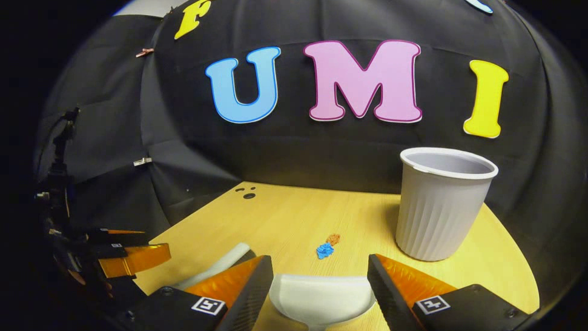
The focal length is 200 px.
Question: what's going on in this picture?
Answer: a robot's gripper with orange and black fingers reaches over a light wooden table holding a pale ribbed bin and some small orange and blue scraps, with colourful letters on a black backdrop behind.

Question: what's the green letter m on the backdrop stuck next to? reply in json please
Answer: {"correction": "the letter m is pink, not green", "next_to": ["blue letter u", "yellow letter i"]}

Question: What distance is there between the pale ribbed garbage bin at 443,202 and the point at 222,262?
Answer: about 45.5 centimeters

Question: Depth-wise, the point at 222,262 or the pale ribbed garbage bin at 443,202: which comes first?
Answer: the pale ribbed garbage bin

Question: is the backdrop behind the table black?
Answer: yes, it's black

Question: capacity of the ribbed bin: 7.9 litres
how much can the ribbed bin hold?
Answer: 7.9 litres

